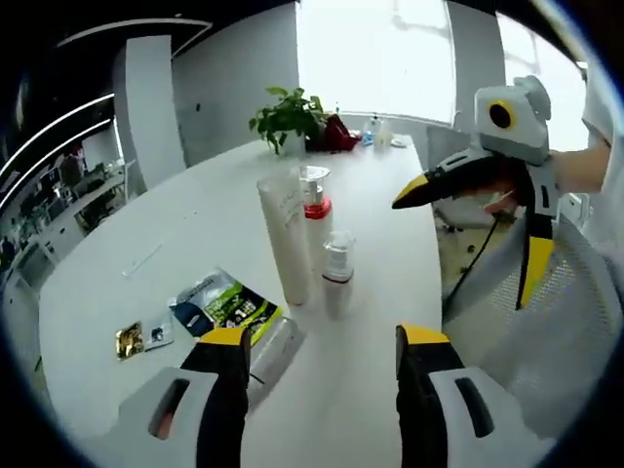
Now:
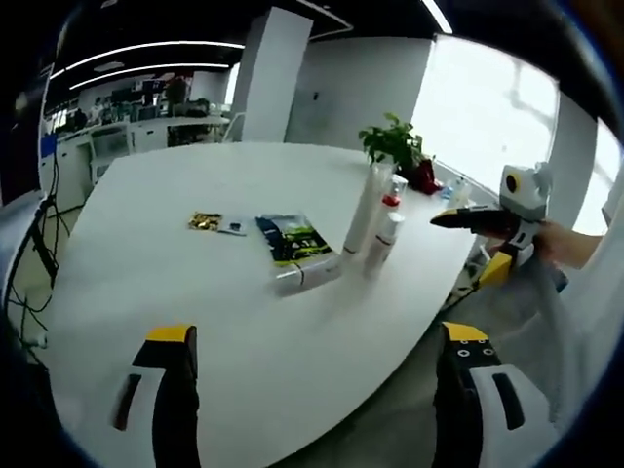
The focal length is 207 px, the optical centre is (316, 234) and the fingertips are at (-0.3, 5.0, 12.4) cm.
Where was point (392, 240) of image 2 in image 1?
[347, 275]
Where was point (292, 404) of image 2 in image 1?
out of view
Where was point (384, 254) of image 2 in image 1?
[346, 288]
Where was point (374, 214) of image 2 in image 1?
[302, 239]
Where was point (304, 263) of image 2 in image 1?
[252, 354]
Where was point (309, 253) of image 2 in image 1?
[251, 326]
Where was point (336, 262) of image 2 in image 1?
[289, 331]
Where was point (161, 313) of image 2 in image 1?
out of view
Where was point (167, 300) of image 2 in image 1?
out of view
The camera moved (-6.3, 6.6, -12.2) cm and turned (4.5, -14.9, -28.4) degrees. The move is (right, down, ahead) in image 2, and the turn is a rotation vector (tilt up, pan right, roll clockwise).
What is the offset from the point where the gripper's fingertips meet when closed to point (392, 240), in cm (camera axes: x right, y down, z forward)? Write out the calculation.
In image 1: (347, 275)
Lens distortion: small
With the camera's turn undone = (347, 275) rotated by (-4.5, 14.9, 28.4) degrees = (374, 319)
Parallax in y = 319 - 240 = 79 px
Pixels from centre = 319 - 234 = 85 px
Depth = (focal length * move down - pixels from centre * move ahead) / parallax = (207 * 6.6 - 85 * (-12.2)) / 79 = (1366.2 - (-1037)) / 79 = 2403.2 / 79 = 30.4 cm
Right of the camera: about 11.8 cm
Down from the camera: about 1.0 cm
From the fingertips = (right, down, depth) - fingertips = (11.8, 1.0, 30.4) - (-0.3, 5.0, 12.4) = (12.1, -4.0, 18.0) cm
Between the fingers? no
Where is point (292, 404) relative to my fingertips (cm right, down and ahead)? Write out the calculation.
In image 1: out of view, so can't triangulate
Depth by eye: about 16.0 cm
Right of the camera: about -2.5 cm
Down from the camera: about 17.7 cm
From the fingertips = (right, down, depth) - fingertips = (-2.5, 17.7, 16.0) - (-0.3, 5.0, 12.4) = (-2.2, 12.7, 3.6) cm
Between the fingers? no
